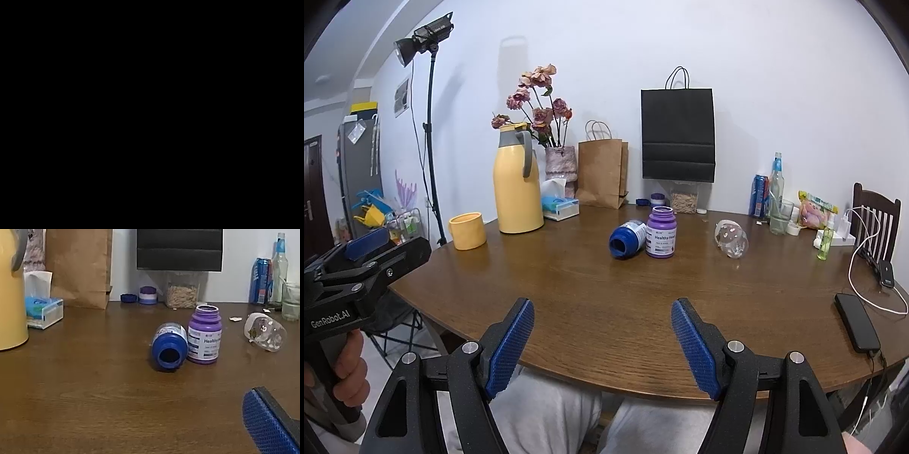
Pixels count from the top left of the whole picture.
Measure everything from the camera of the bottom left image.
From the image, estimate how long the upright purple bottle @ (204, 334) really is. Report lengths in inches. 4.3 inches
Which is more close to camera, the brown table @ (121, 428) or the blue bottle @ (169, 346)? The brown table
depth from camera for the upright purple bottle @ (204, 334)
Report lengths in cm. 50.1 centimeters
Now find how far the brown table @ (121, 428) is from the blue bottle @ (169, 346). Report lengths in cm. 17.8 centimeters
